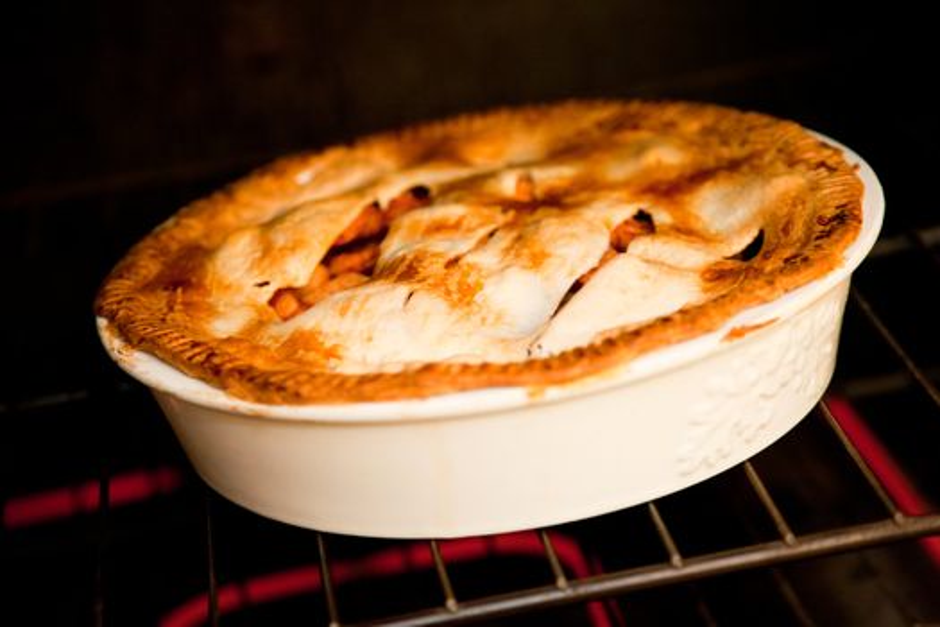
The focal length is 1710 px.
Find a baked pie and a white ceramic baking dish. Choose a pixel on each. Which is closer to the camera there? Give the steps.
Baked pie: pixel (484, 251), depth ≈ 58.1 cm
White ceramic baking dish: pixel (518, 425), depth ≈ 50.5 cm
Compare the depths: 50.5 < 58.1
Closer: white ceramic baking dish
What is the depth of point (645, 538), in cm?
69.5
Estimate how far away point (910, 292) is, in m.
0.760
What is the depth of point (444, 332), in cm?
54.0
